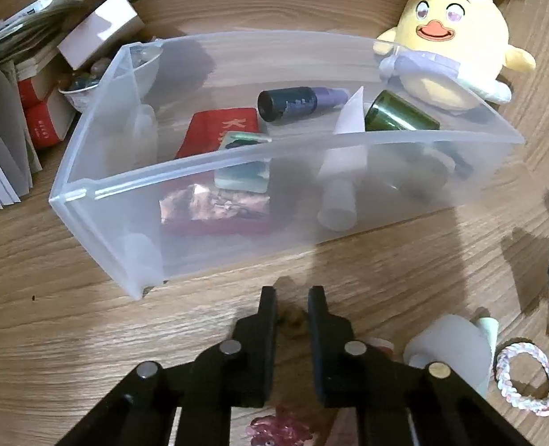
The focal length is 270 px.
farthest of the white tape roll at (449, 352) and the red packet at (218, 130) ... the red packet
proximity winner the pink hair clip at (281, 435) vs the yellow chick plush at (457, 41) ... the pink hair clip
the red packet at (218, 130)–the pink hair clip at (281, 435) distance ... 19.3 cm
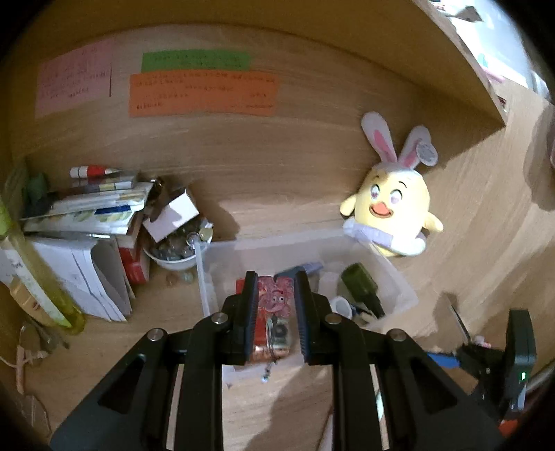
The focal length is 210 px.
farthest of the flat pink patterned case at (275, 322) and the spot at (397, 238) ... the spot at (397, 238)
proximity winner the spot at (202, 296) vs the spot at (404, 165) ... the spot at (202, 296)
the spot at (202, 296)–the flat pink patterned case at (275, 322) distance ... 8.5 cm
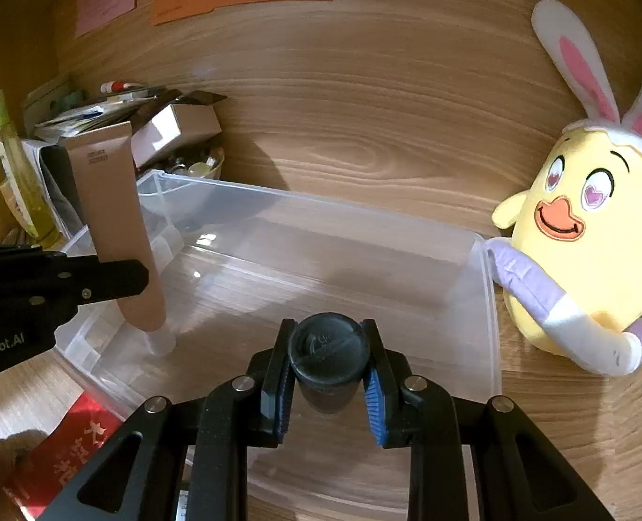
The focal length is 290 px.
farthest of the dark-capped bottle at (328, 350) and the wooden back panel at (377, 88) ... the wooden back panel
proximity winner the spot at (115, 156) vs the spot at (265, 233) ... the spot at (115, 156)
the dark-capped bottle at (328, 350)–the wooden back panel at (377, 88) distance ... 22.4 cm
